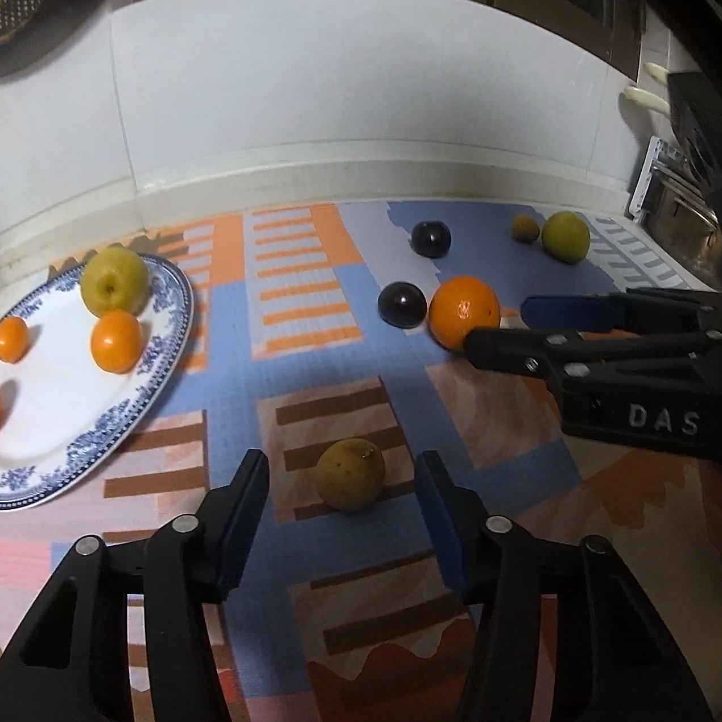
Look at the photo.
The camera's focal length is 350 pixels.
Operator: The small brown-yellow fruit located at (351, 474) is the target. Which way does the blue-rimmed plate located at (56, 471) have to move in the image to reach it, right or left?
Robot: Right
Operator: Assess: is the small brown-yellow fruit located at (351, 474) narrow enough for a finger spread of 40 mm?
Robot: Yep
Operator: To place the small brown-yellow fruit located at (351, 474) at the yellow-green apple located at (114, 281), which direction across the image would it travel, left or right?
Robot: Left
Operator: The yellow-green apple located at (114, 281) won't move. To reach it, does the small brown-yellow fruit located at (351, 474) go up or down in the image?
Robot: Up
